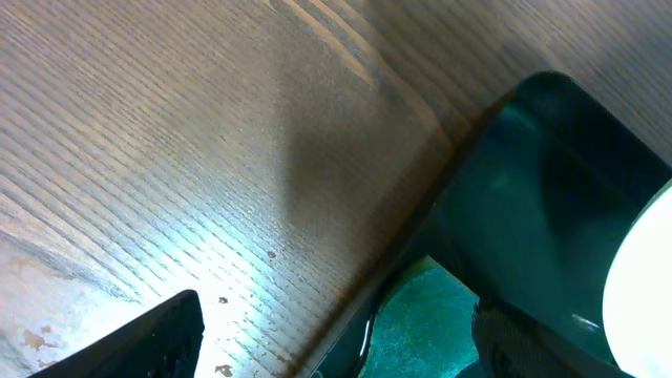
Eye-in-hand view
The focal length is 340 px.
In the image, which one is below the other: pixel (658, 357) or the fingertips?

pixel (658, 357)

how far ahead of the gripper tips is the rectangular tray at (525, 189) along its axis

12.8cm

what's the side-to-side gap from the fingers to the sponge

4.5cm to the right

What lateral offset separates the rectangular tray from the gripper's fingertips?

12.2cm to the right

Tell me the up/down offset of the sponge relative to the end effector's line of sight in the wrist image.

6.9cm down

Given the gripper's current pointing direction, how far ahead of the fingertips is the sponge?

6.3cm

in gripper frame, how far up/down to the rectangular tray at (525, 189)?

2.5cm down

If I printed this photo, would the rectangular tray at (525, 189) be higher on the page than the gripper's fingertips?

yes

